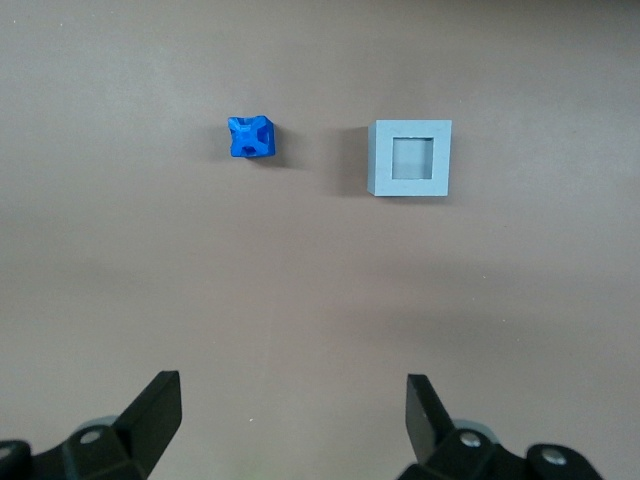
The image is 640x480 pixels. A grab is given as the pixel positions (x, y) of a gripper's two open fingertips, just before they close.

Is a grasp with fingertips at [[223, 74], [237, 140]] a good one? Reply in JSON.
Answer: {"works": false, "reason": "finger_hits_object"}

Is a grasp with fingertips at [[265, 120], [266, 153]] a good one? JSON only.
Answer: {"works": false, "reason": "too_narrow"}

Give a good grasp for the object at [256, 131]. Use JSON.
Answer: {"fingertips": [[224, 139], [278, 135]]}

